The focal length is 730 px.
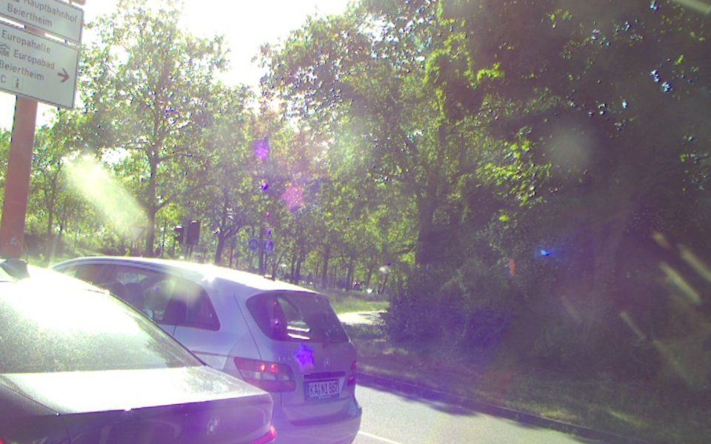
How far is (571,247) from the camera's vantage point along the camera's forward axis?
57.2ft

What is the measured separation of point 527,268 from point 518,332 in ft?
8.03

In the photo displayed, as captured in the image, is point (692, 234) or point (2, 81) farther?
point (692, 234)

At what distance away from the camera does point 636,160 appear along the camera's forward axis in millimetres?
12713

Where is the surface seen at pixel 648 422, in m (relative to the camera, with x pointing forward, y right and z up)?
(11.58, 4.45, -2.98)

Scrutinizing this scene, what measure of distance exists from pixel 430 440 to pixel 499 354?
712 cm

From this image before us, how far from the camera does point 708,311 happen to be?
1370 cm

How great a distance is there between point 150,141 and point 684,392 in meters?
28.0

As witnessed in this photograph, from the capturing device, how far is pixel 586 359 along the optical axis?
1425cm

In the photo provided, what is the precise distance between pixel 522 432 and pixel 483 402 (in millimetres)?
1765

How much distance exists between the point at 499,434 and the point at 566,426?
1671 mm

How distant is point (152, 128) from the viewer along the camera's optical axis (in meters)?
37.6

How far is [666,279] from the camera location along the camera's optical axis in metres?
15.8

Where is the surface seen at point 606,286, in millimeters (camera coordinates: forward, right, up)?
(13903, 4518, -1166)

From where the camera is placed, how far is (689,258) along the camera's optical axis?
56.8 feet

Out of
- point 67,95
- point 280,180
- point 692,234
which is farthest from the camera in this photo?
point 280,180

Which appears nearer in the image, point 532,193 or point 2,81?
point 2,81

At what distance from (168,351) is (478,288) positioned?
13363 millimetres

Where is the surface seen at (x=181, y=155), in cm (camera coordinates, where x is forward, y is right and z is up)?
(3517, -852, 310)

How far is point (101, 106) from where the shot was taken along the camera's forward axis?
33.8m

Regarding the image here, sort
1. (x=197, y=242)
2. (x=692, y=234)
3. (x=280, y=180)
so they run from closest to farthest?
(x=692, y=234), (x=197, y=242), (x=280, y=180)

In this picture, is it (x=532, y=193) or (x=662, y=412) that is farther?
(x=532, y=193)

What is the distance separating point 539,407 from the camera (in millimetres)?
11916
